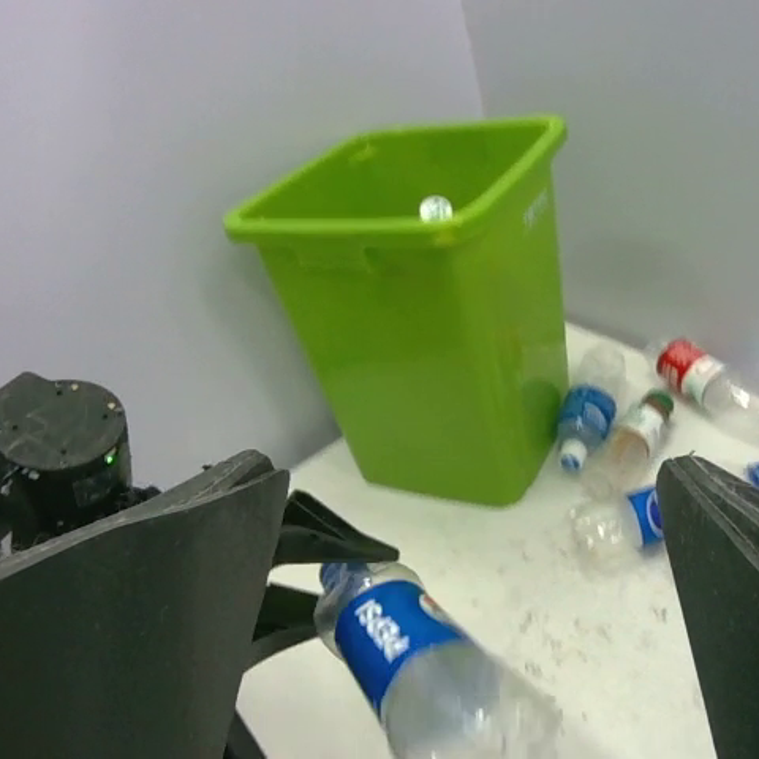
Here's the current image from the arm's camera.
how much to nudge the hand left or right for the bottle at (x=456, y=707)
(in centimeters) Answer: 0.8 to the left
